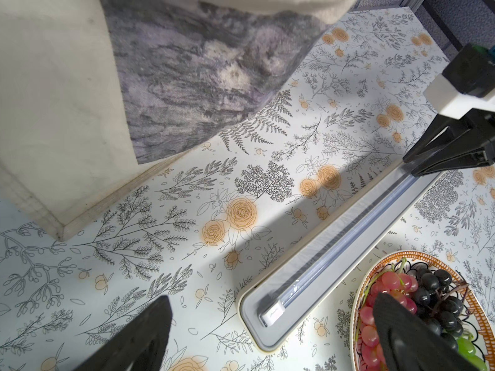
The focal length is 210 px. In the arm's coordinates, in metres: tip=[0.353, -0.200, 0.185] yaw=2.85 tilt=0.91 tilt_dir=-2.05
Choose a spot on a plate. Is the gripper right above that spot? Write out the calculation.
Plate: pixel (476, 323)
Going straight down, the gripper lands at: (244, 293)
Gap right in the image ≈ 0.307 m
Gap up in the image ≈ -0.039 m
Image right, in the arm's axes = (cos(yaw), sin(yaw)) = (cos(2.85), sin(2.85)) = (-0.958, 0.287)
Image up, in the arm's axes = (-sin(yaw), cos(yaw)) = (-0.287, -0.958)
Move = gap right × image right + gap up × image up = 0.307 × (-0.958, 0.287) + (-0.039) × (-0.287, -0.958) = (-0.283, 0.125) m
Goal = tip + move = (0.353, -0.200) + (-0.283, 0.125) = (0.070, -0.075) m
Length of the move = √((-0.283)² + 0.125²) = 0.309 m
Lined up (within 0.02 m)? 0.309 ≥ 0.02, so no
